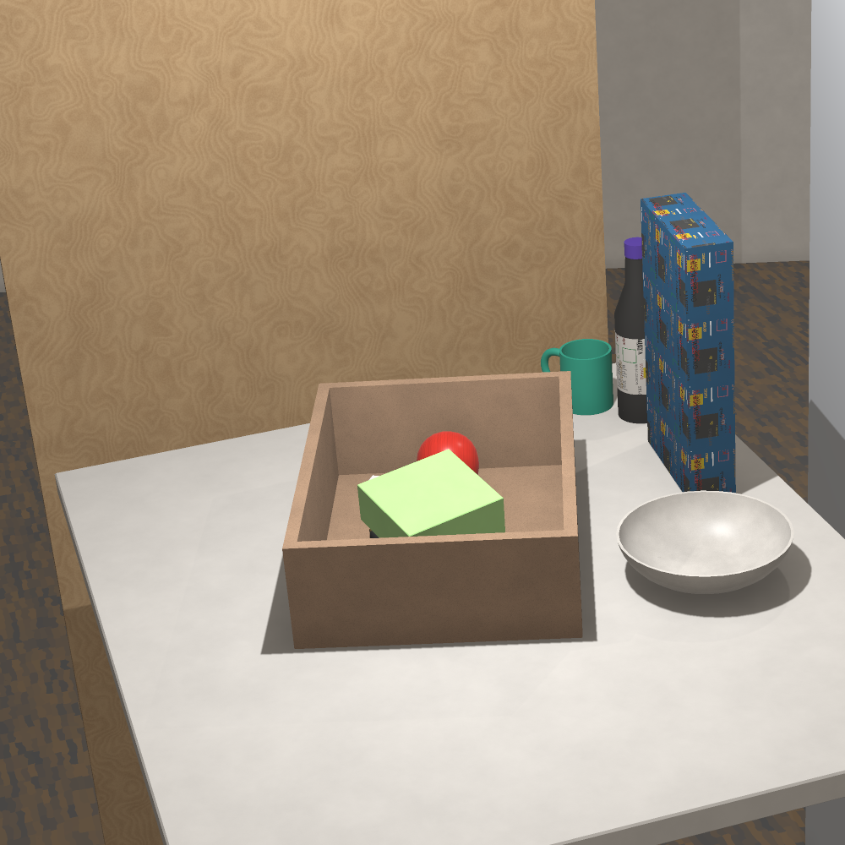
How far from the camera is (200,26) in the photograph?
2550mm

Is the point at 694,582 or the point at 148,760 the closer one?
the point at 148,760

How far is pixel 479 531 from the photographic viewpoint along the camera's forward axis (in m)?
2.13

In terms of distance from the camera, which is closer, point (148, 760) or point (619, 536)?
point (148, 760)

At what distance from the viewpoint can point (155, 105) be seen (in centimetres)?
257.3

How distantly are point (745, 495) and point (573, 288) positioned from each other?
696mm

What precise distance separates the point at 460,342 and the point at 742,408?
1.86 m

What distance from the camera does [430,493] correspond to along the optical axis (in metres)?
2.14

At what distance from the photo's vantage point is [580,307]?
2868 mm

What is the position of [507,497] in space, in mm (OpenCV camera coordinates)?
(99, 88, 2365)

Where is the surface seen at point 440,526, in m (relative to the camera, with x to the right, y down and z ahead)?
(0.019, 0.107, 2.092)

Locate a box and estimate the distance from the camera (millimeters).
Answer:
[689, 342], 2234 millimeters

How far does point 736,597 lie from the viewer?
2129 mm

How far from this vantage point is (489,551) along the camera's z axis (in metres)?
2.04

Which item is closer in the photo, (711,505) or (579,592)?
(579,592)

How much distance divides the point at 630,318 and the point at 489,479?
0.875 feet

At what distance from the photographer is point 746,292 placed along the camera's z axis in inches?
203.74

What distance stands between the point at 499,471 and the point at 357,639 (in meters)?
0.40
